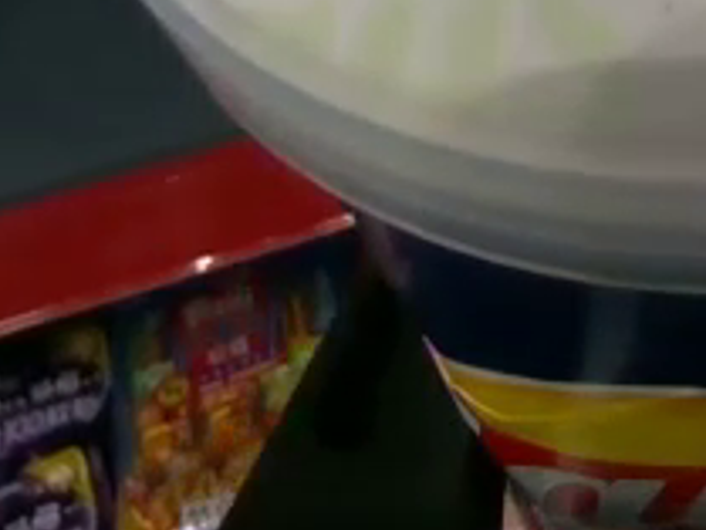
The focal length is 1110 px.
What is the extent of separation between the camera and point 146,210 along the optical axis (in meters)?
0.381

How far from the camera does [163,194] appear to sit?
0.378 m

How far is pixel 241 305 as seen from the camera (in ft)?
2.667

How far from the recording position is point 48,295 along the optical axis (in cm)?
39.4

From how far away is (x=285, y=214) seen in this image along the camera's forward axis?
381 mm

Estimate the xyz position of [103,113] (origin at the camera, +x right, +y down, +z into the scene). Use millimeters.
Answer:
(-80, -51, 398)

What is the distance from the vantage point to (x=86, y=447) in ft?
2.635

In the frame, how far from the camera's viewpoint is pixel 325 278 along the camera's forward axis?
0.804 meters

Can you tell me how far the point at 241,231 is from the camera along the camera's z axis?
384mm

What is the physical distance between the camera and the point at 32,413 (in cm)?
83.7
